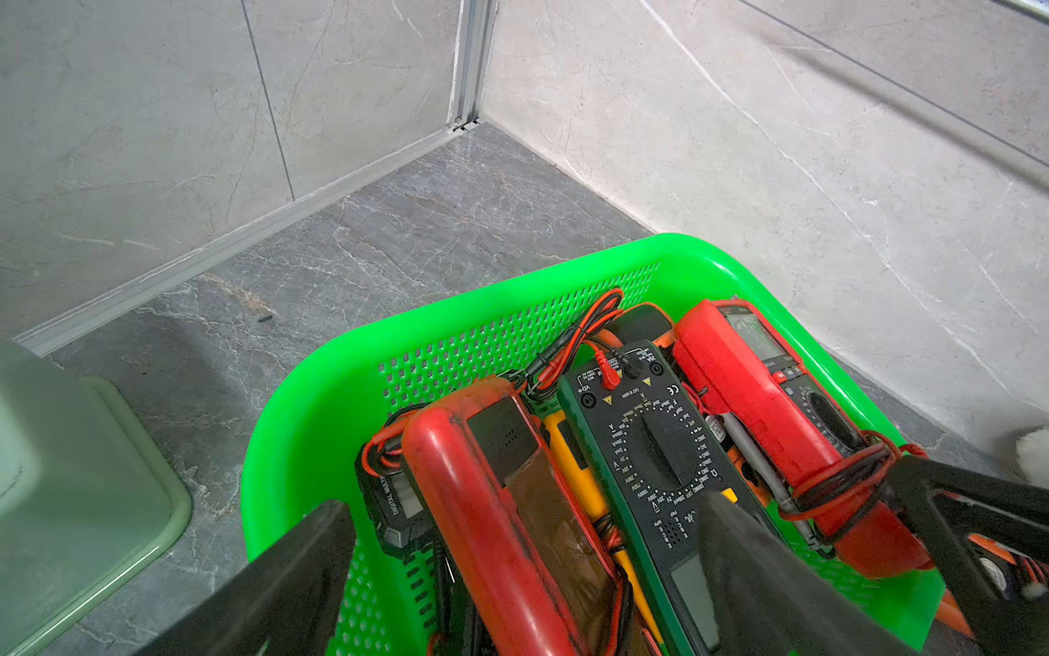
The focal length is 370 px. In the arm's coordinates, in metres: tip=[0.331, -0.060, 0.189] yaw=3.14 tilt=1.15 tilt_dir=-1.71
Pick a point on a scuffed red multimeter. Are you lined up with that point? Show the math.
Scuffed red multimeter: pixel (482, 512)
Going straight down, the gripper lands at: (473, 557)
Error right in the image ≈ 0.002 m
Error up in the image ≈ 0.014 m
Image right, in the arm's axes = (cos(yaw), sin(yaw)) = (cos(3.14), sin(3.14)) = (-1.000, 0.002)
Image up, in the arm's axes = (-sin(yaw), cos(yaw)) = (-0.002, -1.000)
Move = error right * image right + error up * image up = 0.002 * (-1.000, 0.002) + 0.014 * (-0.002, -1.000) = (-0.002, -0.014) m
Goal = tip + move = (0.331, -0.060) + (-0.002, -0.014) = (0.329, -0.074) m
Distance to move = sqrt((-0.002)^2 + (-0.014)^2) = 0.014 m
Lined up (within 0.02 m)? 0.014 < 0.02, so yes
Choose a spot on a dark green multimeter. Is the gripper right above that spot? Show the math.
Dark green multimeter: pixel (642, 431)
Going straight down, the gripper lands at: (473, 557)
Error right in the image ≈ 0.105 m
Error up in the image ≈ 0.067 m
Image right, in the arm's axes = (cos(yaw), sin(yaw)) = (cos(3.14), sin(3.14)) = (-1.000, 0.002)
Image up, in the arm's axes = (-sin(yaw), cos(yaw)) = (-0.002, -1.000)
Move = error right * image right + error up * image up = 0.105 * (-1.000, 0.002) + 0.067 * (-0.002, -1.000) = (-0.105, -0.067) m
Goal = tip + move = (0.331, -0.060) + (-0.105, -0.067) = (0.226, -0.127) m
Distance to move = sqrt((-0.105)^2 + (-0.067)^2) = 0.125 m
Lined up (within 0.02 m)? 0.125 >= 0.02, so no
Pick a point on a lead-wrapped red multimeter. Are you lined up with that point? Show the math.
Lead-wrapped red multimeter: pixel (748, 386)
Going straight down, the gripper lands at: (473, 557)
Error right in the image ≈ 0.179 m
Error up in the image ≈ 0.095 m
Image right, in the arm's axes = (cos(yaw), sin(yaw)) = (cos(3.14), sin(3.14)) = (-1.000, 0.002)
Image up, in the arm's axes = (-sin(yaw), cos(yaw)) = (-0.002, -1.000)
Move = error right * image right + error up * image up = 0.179 * (-1.000, 0.002) + 0.095 * (-0.002, -1.000) = (-0.179, -0.095) m
Goal = tip + move = (0.331, -0.060) + (-0.179, -0.095) = (0.152, -0.155) m
Distance to move = sqrt((-0.179)^2 + (-0.095)^2) = 0.203 m
Lined up (within 0.02 m)? 0.203 >= 0.02, so no
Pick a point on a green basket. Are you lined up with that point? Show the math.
Green basket: pixel (318, 409)
Going straight down, the gripper lands at: (473, 557)
Error right in the image ≈ -0.079 m
Error up in the image ≈ 0.058 m
Image right, in the arm's axes = (cos(yaw), sin(yaw)) = (cos(3.14), sin(3.14)) = (-1.000, 0.002)
Image up, in the arm's axes = (-sin(yaw), cos(yaw)) = (-0.002, -1.000)
Move = error right * image right + error up * image up = -0.079 * (-1.000, 0.002) + 0.058 * (-0.002, -1.000) = (0.079, -0.058) m
Goal = tip + move = (0.331, -0.060) + (0.079, -0.058) = (0.410, -0.118) m
Distance to move = sqrt(0.079^2 + (-0.058)^2) = 0.098 m
Lined up (within 0.02 m)? 0.098 >= 0.02, so no
